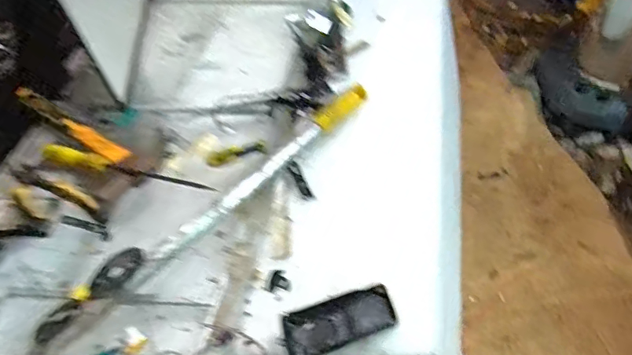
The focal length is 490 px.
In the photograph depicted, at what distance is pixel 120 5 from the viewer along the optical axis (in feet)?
3.780

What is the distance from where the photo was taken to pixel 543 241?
0.904 metres

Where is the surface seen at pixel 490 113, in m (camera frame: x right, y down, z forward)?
(0.414, -0.152, 1.137)

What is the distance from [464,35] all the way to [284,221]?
995mm

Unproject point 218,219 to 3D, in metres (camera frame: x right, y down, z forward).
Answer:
(-0.119, 0.054, 0.635)

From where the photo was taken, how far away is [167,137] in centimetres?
75.8

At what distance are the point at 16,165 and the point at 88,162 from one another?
0.138 m

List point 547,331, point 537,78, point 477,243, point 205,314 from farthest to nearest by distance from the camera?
point 537,78 > point 477,243 > point 547,331 > point 205,314

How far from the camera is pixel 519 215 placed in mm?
956

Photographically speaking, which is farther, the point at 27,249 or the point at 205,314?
the point at 27,249

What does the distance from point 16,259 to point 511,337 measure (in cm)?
71.0

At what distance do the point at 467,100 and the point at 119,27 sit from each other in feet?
2.638

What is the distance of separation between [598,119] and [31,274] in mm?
1113

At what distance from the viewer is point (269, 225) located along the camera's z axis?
2.137 ft

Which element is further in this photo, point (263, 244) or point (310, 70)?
point (310, 70)

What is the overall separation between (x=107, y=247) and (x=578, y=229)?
0.826m

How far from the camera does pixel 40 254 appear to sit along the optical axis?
25.81 inches

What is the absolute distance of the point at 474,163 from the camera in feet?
3.441

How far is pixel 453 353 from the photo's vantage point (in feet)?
2.359

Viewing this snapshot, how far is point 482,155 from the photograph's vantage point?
106.1 cm

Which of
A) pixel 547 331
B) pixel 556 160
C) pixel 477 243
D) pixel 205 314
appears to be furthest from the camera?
pixel 556 160

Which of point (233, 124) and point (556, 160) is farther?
point (556, 160)

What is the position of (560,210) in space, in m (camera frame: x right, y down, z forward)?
(0.505, 0.066, 0.957)
